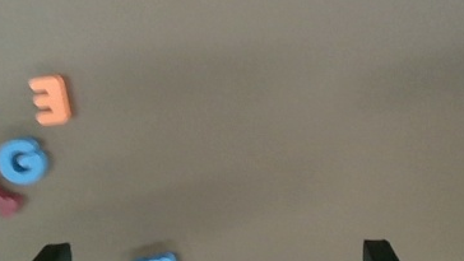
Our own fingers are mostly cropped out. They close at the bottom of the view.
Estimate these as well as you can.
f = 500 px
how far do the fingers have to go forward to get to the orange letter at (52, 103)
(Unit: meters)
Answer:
0.168 meters
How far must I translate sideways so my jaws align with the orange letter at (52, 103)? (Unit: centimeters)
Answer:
left: 11.9 centimeters
